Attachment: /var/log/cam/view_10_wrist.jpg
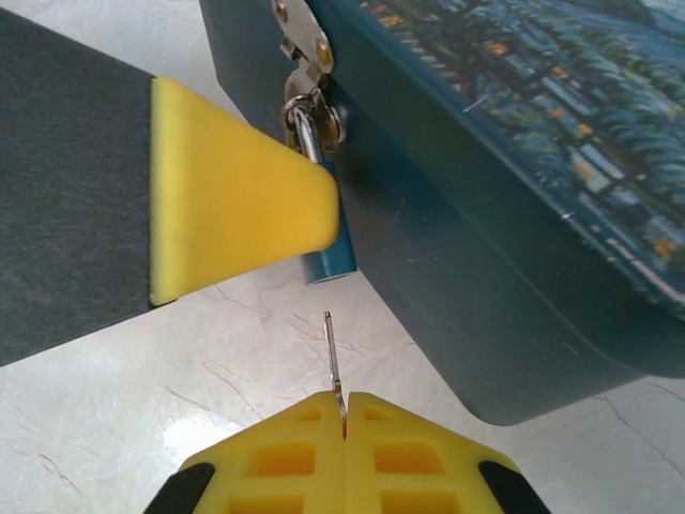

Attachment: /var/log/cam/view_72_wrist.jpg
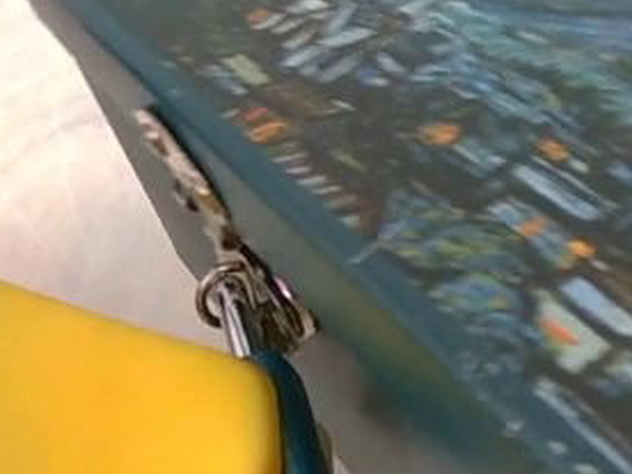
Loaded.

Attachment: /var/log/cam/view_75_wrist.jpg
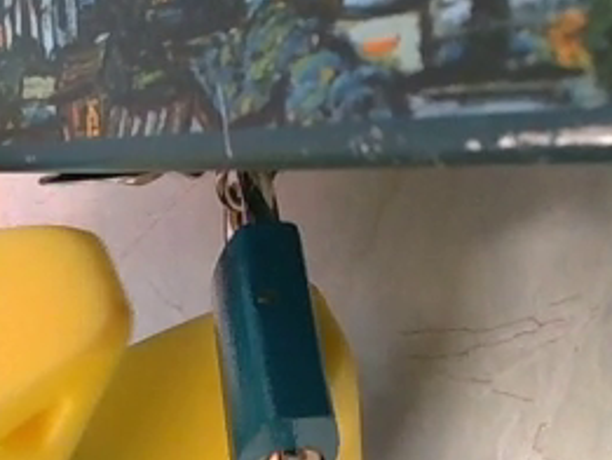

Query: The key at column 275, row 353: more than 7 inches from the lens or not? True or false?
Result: false
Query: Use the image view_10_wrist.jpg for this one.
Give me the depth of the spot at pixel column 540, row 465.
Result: 5.7 inches
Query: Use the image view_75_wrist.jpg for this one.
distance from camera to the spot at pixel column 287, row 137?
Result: 2.4 inches
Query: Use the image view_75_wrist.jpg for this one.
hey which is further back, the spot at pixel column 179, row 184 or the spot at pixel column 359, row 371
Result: the spot at pixel column 179, row 184
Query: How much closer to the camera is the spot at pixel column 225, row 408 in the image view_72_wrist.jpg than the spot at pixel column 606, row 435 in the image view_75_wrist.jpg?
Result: 1.4 inches
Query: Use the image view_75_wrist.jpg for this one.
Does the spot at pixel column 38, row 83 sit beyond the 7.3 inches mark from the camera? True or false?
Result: false
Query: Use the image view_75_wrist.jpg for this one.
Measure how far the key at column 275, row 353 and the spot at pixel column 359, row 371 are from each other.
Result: 3.1 inches
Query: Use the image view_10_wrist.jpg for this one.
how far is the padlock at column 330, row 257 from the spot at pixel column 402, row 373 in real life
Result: 3.7 inches
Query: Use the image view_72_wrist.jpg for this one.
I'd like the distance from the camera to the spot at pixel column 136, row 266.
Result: 12.1 inches
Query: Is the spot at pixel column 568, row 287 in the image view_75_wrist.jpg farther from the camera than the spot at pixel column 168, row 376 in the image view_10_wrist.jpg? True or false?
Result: false
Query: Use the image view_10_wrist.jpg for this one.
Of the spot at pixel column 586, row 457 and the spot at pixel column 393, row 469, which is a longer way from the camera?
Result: the spot at pixel column 586, row 457
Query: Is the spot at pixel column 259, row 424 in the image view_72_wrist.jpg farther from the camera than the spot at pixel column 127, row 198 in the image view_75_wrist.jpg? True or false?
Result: false
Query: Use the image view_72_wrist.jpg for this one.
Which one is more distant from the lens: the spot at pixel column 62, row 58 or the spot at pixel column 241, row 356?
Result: the spot at pixel column 62, row 58
